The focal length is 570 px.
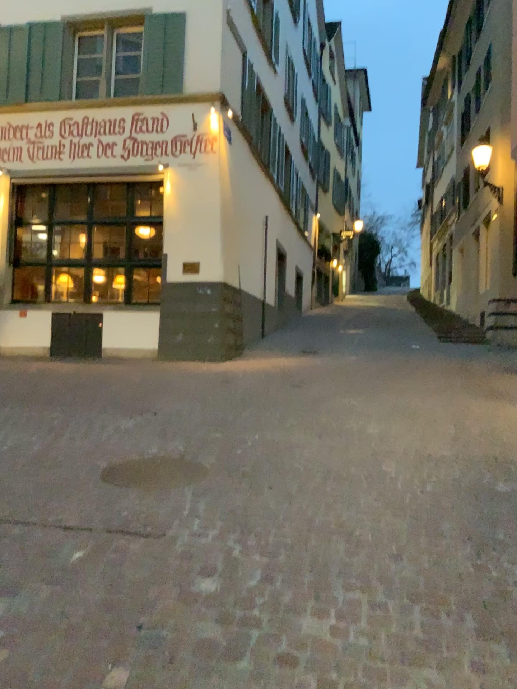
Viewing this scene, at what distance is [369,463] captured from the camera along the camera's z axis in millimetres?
4297

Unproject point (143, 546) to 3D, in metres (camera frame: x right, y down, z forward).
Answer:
(-0.55, 1.01, 2.76)

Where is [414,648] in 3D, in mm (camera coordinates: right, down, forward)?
(565, 1120, 2055)

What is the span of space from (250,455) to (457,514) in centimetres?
158

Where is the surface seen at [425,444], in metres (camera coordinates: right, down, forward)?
(1.46, 0.93, 4.96)

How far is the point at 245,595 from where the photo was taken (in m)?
2.36

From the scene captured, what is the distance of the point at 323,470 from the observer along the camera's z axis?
4.03 m

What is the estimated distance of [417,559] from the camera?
2717 millimetres

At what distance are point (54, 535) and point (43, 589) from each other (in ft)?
1.66

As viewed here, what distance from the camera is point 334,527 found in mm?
3053

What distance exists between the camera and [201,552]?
2723 mm

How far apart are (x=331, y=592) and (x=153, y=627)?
2.44 ft

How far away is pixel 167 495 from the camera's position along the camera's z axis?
3.45 meters

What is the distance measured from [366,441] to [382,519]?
172cm

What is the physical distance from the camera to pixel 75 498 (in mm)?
3357

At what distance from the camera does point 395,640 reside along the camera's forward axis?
209cm
